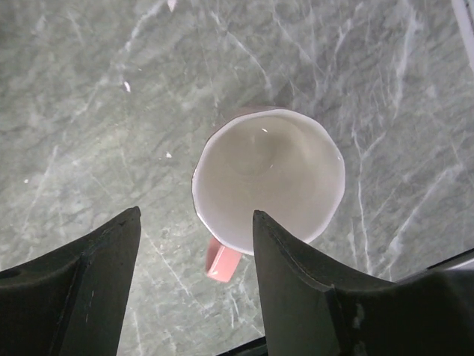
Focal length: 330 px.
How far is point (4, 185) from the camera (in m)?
0.298
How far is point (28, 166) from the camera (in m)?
0.293
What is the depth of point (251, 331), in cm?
33.3
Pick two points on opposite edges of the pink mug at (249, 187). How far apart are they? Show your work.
Physical size ≈ 8.2 cm
Endpoints: (197, 213), (335, 147)
Apparent size = √((335 − 197)² + (213 − 147)²) = 153 px
